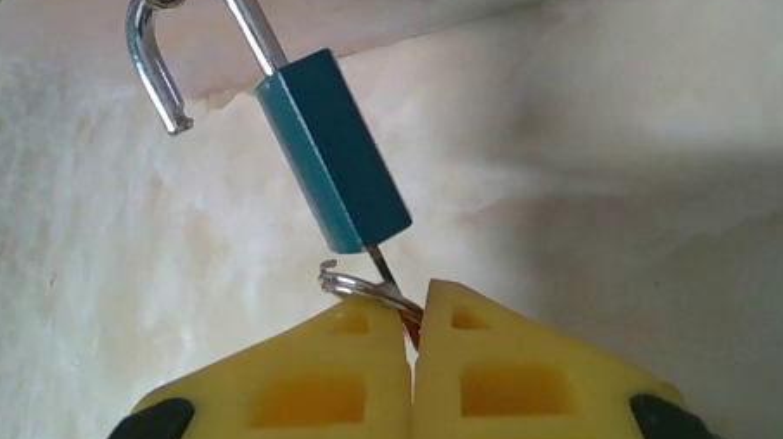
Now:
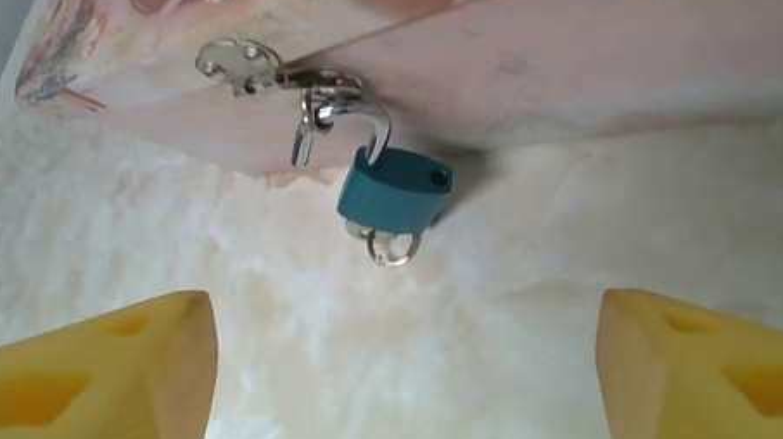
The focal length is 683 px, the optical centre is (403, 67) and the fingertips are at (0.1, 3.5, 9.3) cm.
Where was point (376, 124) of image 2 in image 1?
out of view
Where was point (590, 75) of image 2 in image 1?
out of view
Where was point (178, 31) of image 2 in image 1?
out of view
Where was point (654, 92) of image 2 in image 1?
out of view
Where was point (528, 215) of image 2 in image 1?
[484, 111]
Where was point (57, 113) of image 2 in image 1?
out of view
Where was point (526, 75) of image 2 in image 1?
out of view
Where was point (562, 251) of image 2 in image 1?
[521, 160]
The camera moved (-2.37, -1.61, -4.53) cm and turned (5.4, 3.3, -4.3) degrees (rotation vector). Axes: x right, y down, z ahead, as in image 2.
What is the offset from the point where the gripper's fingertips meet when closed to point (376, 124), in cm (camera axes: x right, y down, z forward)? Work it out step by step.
In image 1: out of view, so can't triangulate
Depth: about 15.2 cm
Right of the camera = (x - centre x) * depth / focal length = (376 - 403) * 15.2 / 683 = -0.6 cm
Down from the camera = (y - centre y) * depth / focal length = (124 - 67) * 15.2 / 683 = 1.3 cm
From the fingertips = (right, down, depth) - fingertips = (-0.6, 1.3, 15.2) - (0.1, 3.5, 9.3) = (-0.7, -2.2, 5.9) cm
Would the fingertips close on that exact spot? no
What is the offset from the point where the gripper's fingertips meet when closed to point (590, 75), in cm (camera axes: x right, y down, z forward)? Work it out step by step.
In image 1: out of view, so can't triangulate
Depth: about 12.5 cm
Right of the camera = (x - centre x) * depth / focal length = (590 - 403) * 12.5 / 683 = 3.4 cm
Down from the camera = (y - centre y) * depth / focal length = (75 - 67) * 12.5 / 683 = 0.1 cm
From the fingertips = (right, down, depth) - fingertips = (3.4, 0.1, 12.5) - (0.1, 3.5, 9.3) = (3.3, -3.4, 3.2) cm
Would the fingertips close on that exact spot? no
